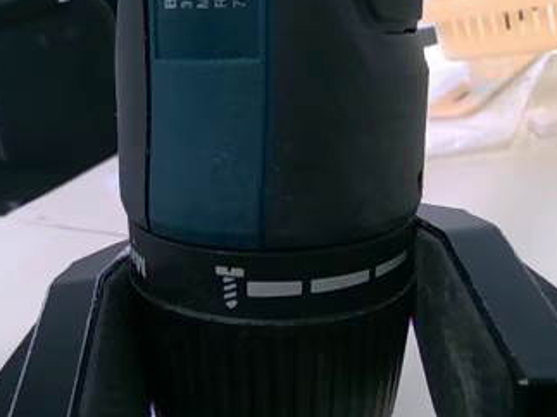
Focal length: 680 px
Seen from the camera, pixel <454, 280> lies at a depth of 2.9 inches.
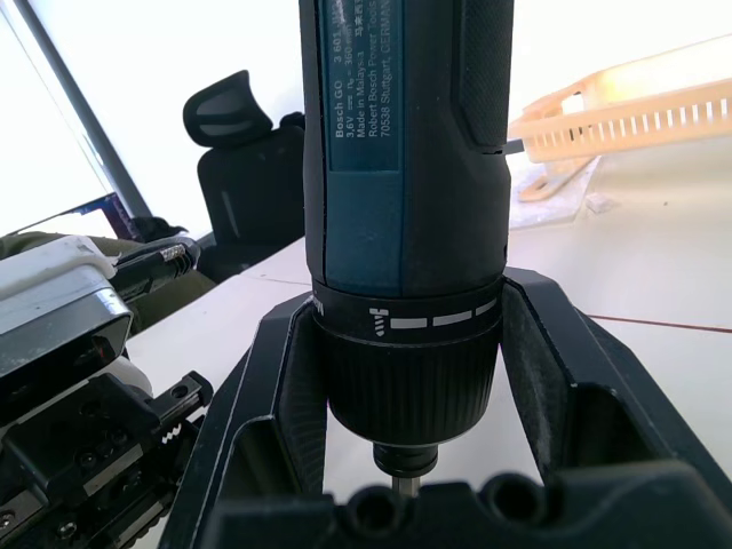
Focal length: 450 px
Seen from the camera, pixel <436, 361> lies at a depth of 3.1 inches.
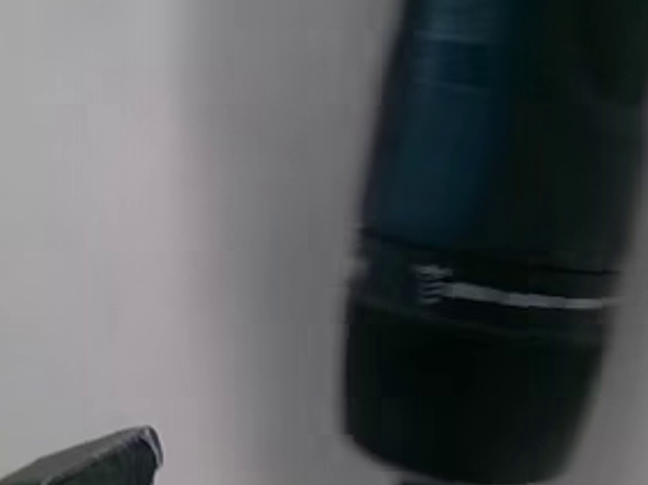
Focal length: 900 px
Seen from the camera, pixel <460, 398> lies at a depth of 4.7 inches.
